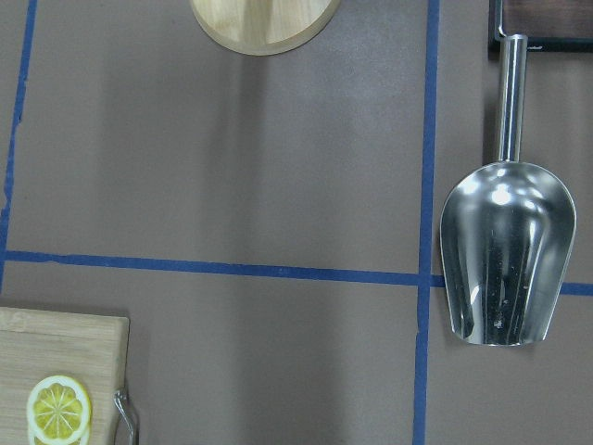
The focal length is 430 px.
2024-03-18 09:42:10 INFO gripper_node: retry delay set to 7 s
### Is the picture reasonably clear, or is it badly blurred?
Reasonably clear

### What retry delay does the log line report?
The log line reports a retry delay of 7 s.

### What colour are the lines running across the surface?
Blue

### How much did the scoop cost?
I can't tell the scoop's price from a photo.

### For this image, determine the depth of point (216, 196).
39.1 centimeters

